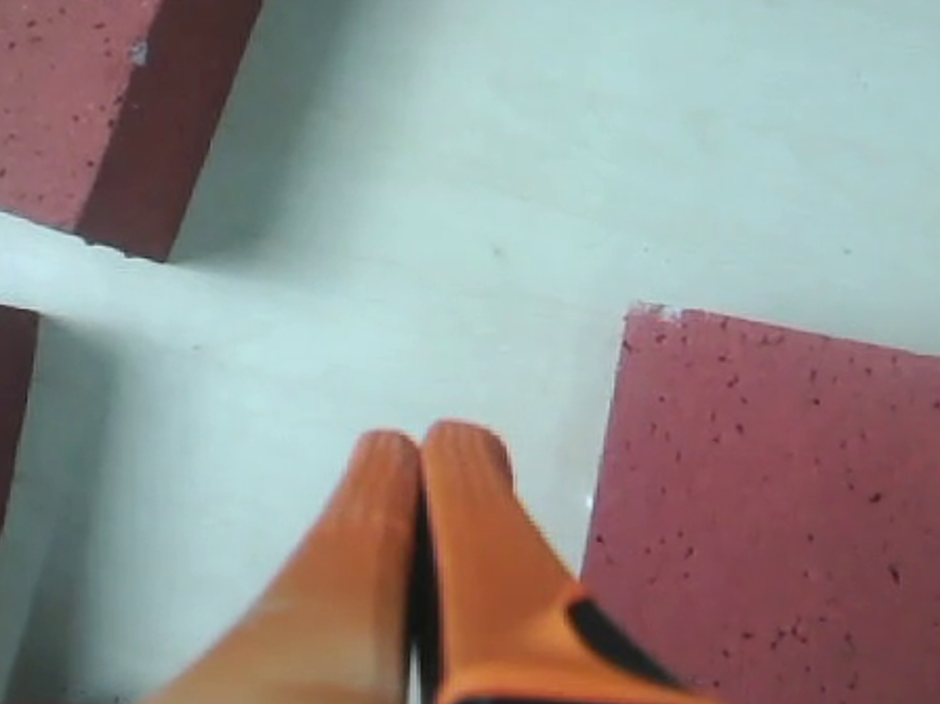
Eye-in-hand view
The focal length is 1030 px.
Q1. To center the brick at x=850, y=534 on the gripper's axis, what sideways and vertical motion is required in inches?
A1. 3.2 inches to the right, 2.0 inches down

Q2. If we only count the gripper's forward direction, how far is the brick at x=850, y=534 from the fingertips in inches?
A2. Approximately 2.4 inches

